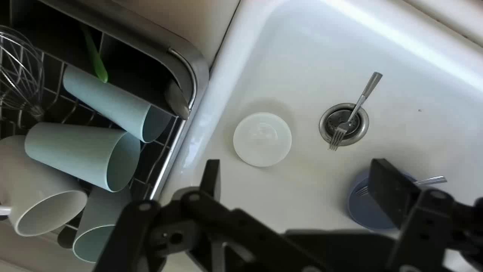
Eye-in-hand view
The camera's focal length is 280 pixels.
the white dish, width
Reply in plain English. 13.8 centimeters or so.
The plate rack or the white sink, which one's closer? Reply in plain English. The plate rack is closer to the camera.
Work out how far the fork is from the camera's viewpoint. Reply in plain English. 64.0 centimeters, roughly.
